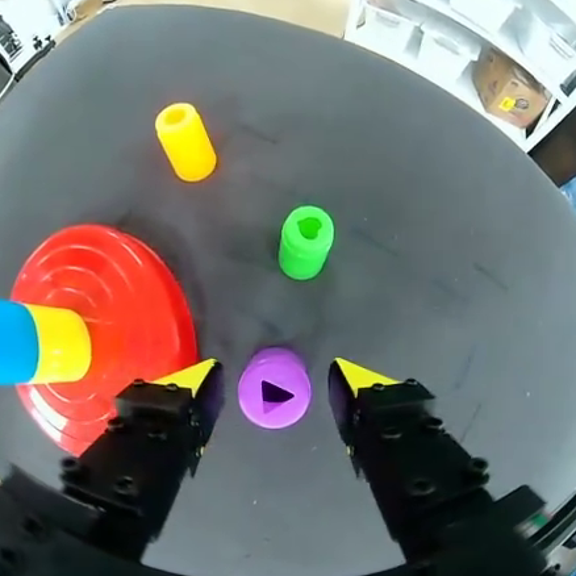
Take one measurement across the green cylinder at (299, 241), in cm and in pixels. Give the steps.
Real span ≈ 2.3 cm
Edge pixels: (281, 235), (329, 251)
Span in the image = √((329 - 281)² + (251 - 235)²) = 51 px
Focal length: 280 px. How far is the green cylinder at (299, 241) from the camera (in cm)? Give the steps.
Distance = focal length · real span / span in the image = 280 · 2.3 / 51 = 12.6 cm
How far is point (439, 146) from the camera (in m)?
0.196
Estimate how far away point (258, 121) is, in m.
0.199
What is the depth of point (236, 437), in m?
0.145
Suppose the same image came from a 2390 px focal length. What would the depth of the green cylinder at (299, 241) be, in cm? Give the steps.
Distance = focal length · real span / span in the image = 2390 · 2.3 / 51 = 107.8 cm
